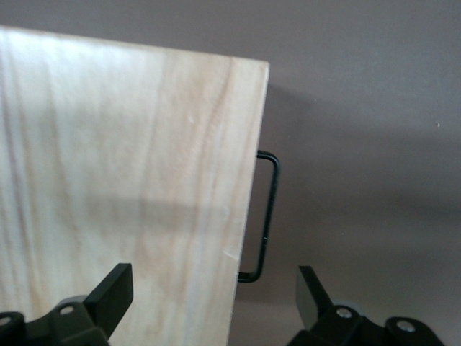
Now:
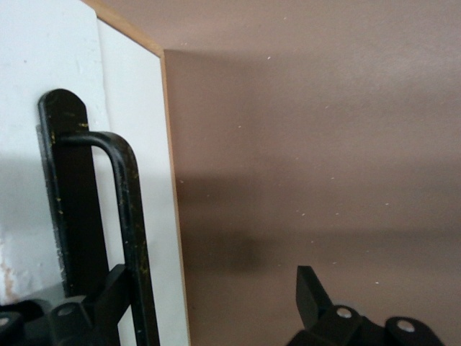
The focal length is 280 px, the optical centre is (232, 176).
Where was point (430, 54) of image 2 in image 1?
[392, 119]
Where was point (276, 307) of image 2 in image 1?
[280, 244]
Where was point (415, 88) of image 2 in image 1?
[381, 135]
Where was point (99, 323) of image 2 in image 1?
on the gripper
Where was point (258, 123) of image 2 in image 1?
[295, 137]
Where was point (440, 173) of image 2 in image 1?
[382, 181]
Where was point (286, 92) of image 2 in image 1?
[315, 122]
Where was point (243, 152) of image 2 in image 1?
[282, 152]
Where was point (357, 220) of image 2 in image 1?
[336, 200]
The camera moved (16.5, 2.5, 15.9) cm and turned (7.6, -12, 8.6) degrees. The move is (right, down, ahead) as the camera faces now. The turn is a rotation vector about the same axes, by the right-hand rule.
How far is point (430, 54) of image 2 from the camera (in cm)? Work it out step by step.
Match in image 1: (392, 119)
Lens distortion: small
With the camera's turn undone = (392, 119) rotated by (-7.6, 12, -8.6) degrees = (466, 120)
Parallax in y = 120 - 54 = 66 px
Pixels from centre = 120 - 176 = -56 px
Depth = (focal length · move down - pixels from centre · move ahead) / parallax = (280 · 2.5 - (-56) · 15.9) / 66 = (700 - (-890.4)) / 66 = 1590.4 / 66 = 24.1 cm
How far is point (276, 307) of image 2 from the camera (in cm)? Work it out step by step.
Match in image 1: (280, 244)
Lens distortion: small
With the camera's turn undone = (280, 244) rotated by (-7.6, 12, -8.6) degrees = (361, 277)
Parallax in x = 361 - 276 = 85 px
Pixels from centre = 361 - 232 = 129 px
Depth = (focal length · move right - pixels from centre · move ahead) / parallax = (280 · 16.5 - 129 · 15.9) / 85 = (4620 - 2051.1) / 85 = 2568.9 / 85 = 30.2 cm
